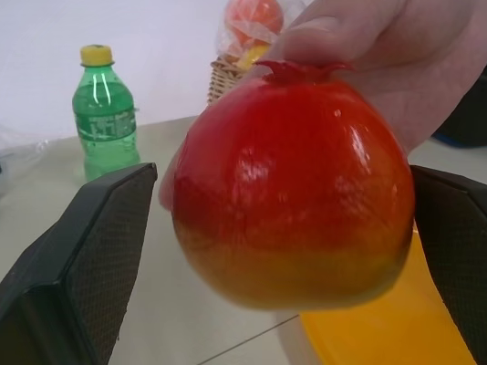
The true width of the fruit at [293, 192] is 0.060 metres.
